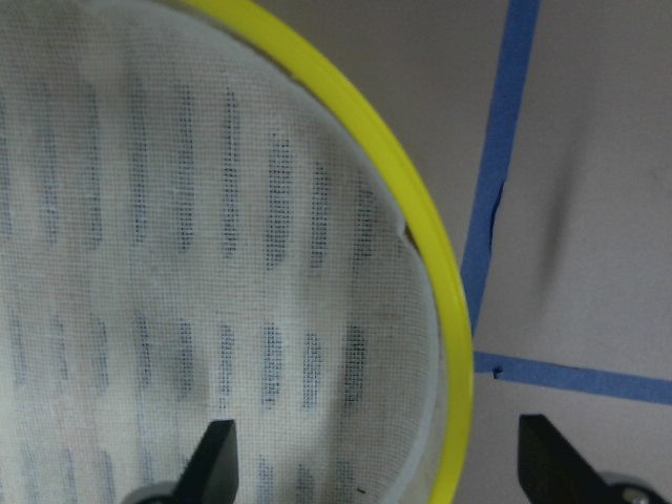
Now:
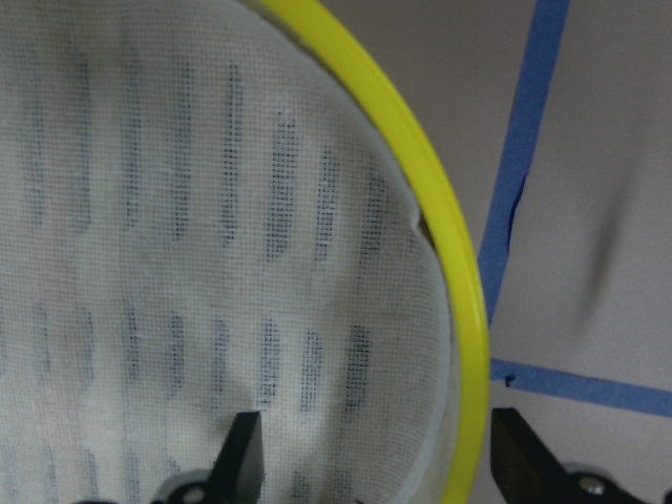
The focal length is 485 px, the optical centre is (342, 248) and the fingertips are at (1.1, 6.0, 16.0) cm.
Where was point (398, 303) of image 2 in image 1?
[389, 304]
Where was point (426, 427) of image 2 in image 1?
[420, 417]
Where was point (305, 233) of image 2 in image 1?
[301, 243]
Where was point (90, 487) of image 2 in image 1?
[108, 487]
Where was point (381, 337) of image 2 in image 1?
[375, 336]
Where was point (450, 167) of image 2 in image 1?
[434, 176]
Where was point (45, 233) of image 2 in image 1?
[60, 251]
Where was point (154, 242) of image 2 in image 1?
[162, 255]
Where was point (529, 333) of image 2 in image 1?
[514, 327]
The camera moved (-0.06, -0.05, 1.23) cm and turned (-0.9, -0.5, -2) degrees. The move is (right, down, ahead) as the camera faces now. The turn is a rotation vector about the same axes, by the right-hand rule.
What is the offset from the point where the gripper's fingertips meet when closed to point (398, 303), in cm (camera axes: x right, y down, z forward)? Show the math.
In image 1: (389, 304)
Lens distortion: small
Without the rotation = (389, 304) rotated by (0.9, 0.5, 2) degrees = (391, 298)
Disparity in x = 391 - 398 = -7 px, too small to triangulate
Depth ~ 14.0 cm
Right of the camera = (x - centre x) * depth / focal length = (398 - 342) * 14.0 / 485 = 1.6 cm
Down from the camera = (y - centre y) * depth / focal length = (303 - 248) * 14.0 / 485 = 1.6 cm
Offset = (right, down, depth) - fingertips = (1.6, 1.6, 14.0) - (1.1, 6.0, 16.0) = (0.5, -4.4, -2.0) cm
Between the fingers? no
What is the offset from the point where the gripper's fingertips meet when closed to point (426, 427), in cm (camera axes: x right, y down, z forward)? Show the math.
In image 1: (420, 417)
Lens distortion: small
Without the rotation = (420, 417) rotated by (0.9, 0.5, 2) degrees = (418, 411)
Disparity in y = 411 - 427 = -16 px
Pixels from centre = 411 - 248 = 163 px
Depth = (focal length * move down - pixels from centre * move ahead) / disparity = (485 * (-0.05) - 163 * 1.23) / (-16) = (-24.25 - 200.49) / (-16) = -224.74 / (-16) = 14.0 cm
Right of the camera = (x - centre x) * depth / focal length = (426 - 342) * 14.0 / 485 = 2.4 cm
Down from the camera = (y - centre y) * depth / focal length = (427 - 248) * 14.0 / 485 = 5.2 cm
Offset = (right, down, depth) - fingertips = (2.4, 5.2, 14.0) - (1.1, 6.0, 16.0) = (1.3, -0.8, -2.0) cm
Between the fingers? yes
